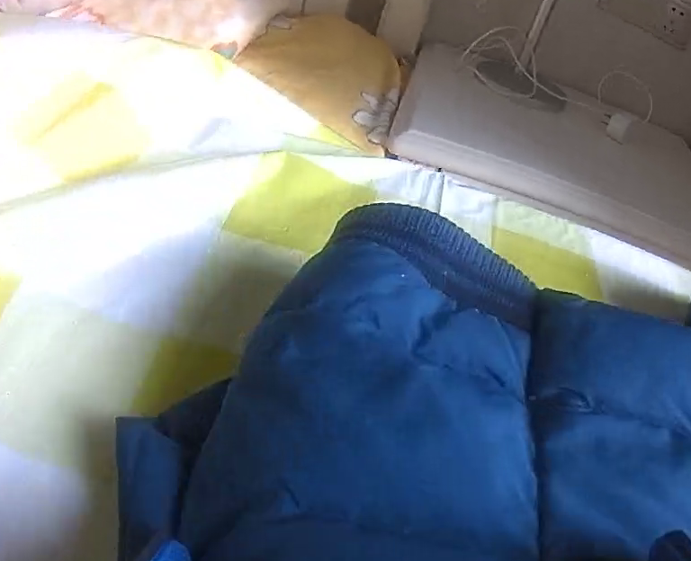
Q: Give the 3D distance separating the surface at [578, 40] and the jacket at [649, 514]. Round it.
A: Roughly 93 centimetres
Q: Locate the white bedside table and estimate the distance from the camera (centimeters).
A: [549, 153], 67 centimetres
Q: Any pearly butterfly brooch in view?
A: No
